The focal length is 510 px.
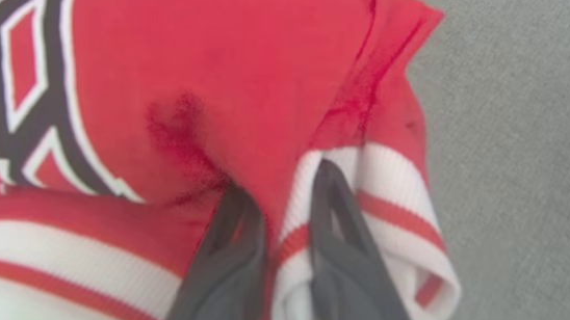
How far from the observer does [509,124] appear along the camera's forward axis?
29.4 centimetres

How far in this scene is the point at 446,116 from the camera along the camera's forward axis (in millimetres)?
289

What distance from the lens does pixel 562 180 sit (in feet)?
0.911

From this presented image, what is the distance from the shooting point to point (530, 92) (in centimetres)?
31.3

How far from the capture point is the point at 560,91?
318mm

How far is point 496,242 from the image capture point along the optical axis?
0.815ft

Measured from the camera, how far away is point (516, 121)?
0.975 ft

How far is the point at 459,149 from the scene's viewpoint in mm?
277
